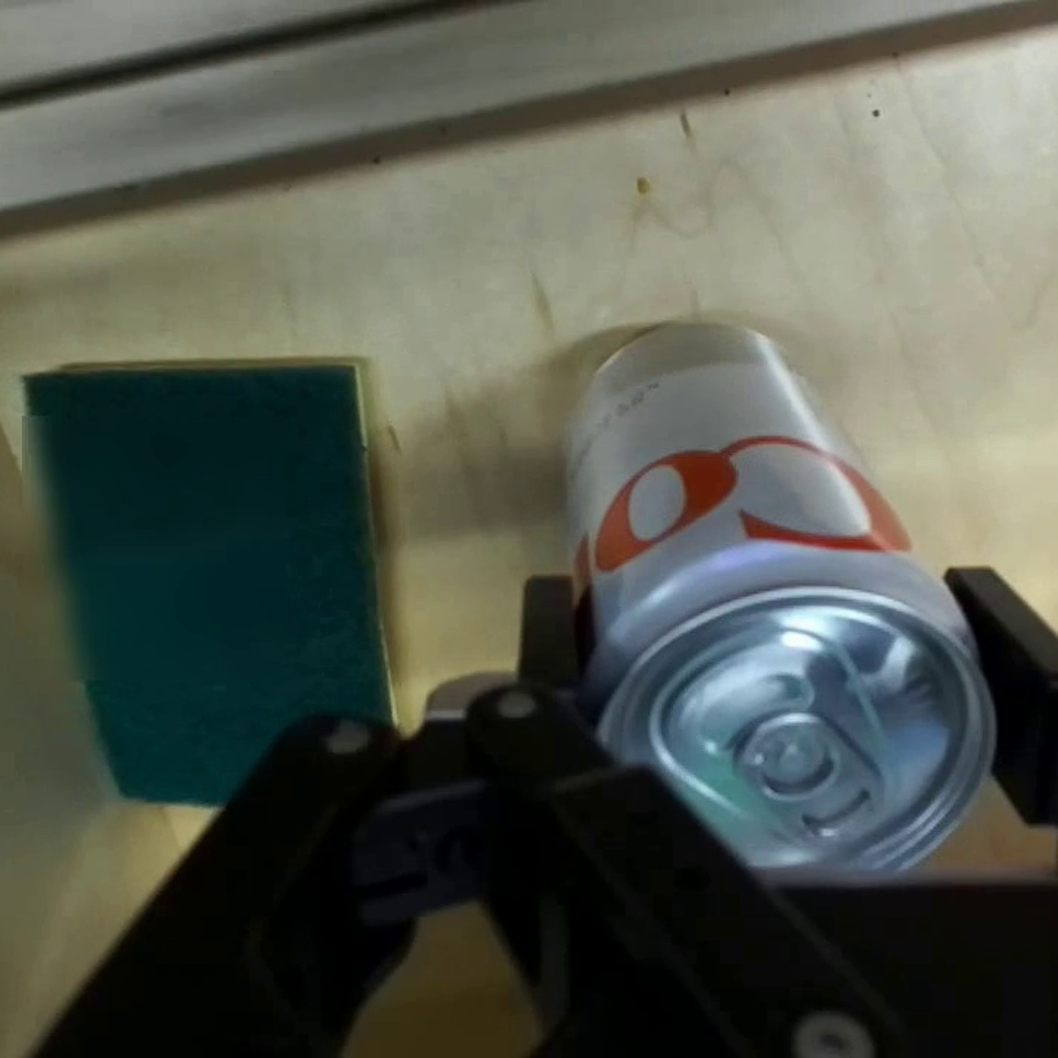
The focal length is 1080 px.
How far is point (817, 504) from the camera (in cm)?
15.3
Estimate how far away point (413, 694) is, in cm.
27.9
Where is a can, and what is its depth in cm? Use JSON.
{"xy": [781, 673], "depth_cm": 14.2}
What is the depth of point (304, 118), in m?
0.129
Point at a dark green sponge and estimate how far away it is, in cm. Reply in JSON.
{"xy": [199, 460], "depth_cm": 24.6}
